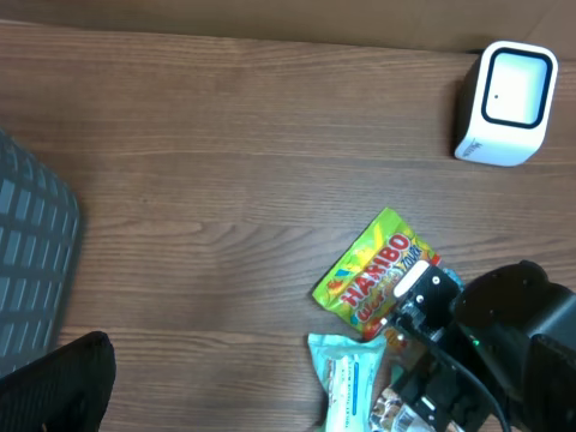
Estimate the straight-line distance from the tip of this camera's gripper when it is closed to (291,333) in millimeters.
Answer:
359

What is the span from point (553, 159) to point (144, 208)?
52.2cm

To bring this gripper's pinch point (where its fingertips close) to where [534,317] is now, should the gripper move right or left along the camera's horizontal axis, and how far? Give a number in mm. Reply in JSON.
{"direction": "right", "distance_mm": 120}

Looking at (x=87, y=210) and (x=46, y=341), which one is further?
(x=87, y=210)

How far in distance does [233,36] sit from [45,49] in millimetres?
243

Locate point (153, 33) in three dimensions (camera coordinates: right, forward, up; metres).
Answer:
(-0.179, 0.530, 0.244)

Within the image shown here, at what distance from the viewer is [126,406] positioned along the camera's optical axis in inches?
16.74

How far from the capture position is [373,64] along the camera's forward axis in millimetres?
517

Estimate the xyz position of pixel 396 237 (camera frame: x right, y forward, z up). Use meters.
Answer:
(0.129, 0.455, -0.025)

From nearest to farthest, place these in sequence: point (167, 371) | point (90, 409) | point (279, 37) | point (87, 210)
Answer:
point (90, 409) < point (167, 371) < point (87, 210) < point (279, 37)

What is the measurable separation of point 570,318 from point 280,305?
306 millimetres

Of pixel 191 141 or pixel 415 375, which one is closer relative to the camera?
pixel 415 375

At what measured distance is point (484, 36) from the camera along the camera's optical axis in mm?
493

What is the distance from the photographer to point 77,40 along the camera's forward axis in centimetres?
52.8

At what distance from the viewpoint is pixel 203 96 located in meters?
0.507

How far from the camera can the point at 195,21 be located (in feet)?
1.668

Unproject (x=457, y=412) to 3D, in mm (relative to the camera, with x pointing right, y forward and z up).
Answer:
(139, 308, -161)

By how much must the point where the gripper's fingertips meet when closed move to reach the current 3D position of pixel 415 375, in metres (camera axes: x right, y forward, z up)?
(0.104, 0.231, -0.102)

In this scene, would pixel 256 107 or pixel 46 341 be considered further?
pixel 256 107

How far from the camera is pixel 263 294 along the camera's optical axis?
1.477 ft

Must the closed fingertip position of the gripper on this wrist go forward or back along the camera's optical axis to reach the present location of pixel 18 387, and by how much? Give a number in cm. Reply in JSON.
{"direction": "back", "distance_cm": 2.4}

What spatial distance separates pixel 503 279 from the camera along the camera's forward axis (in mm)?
231

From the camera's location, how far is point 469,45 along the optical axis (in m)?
0.509

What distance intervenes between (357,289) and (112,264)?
281 millimetres

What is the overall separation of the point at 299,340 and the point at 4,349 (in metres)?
0.267

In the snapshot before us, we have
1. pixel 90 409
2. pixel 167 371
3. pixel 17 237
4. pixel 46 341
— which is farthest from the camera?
pixel 167 371

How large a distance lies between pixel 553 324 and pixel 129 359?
1.342 feet
